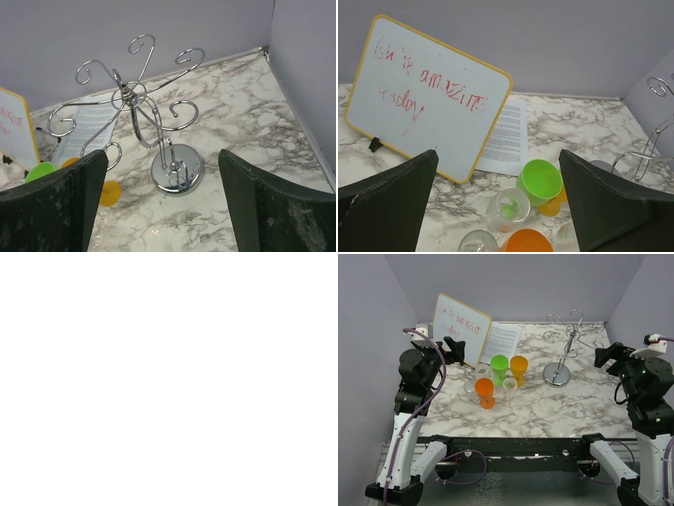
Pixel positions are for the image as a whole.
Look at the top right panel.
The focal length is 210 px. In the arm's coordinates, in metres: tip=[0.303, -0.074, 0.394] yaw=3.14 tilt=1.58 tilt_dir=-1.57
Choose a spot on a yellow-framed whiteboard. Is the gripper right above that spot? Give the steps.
Yellow-framed whiteboard: at (433, 105)
Where the gripper would land: (454, 251)
Gap right in the image ≈ -0.103 m
Gap up in the image ≈ 0.265 m
Image right, in the arm's axes = (cos(yaw), sin(yaw)) = (cos(3.14), sin(3.14)) = (-1.000, 0.002)
Image up, in the arm's axes = (-sin(yaw), cos(yaw)) = (-0.002, -1.000)
Move = gap right × image right + gap up × image up = -0.103 × (-1.000, 0.002) + 0.265 × (-0.002, -1.000) = (0.102, -0.265) m
Goal = tip + move = (0.303, -0.074) + (0.102, -0.265) = (0.405, -0.339) m
Distance to move = √(0.102² + (-0.265)²) = 0.284 m
Lined up (within 0.02 m)? 0.284 ≥ 0.02, so no
